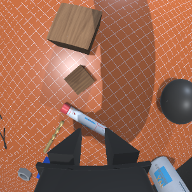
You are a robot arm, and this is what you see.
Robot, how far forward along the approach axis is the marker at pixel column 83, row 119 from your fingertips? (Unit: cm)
2.4 cm along the approach axis.
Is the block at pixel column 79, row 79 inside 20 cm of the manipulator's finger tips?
Yep.
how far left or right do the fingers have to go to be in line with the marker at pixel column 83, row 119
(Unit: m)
Around 0.013 m left.
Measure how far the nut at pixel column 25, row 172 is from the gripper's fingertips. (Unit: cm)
Estimated at 21.4 cm.
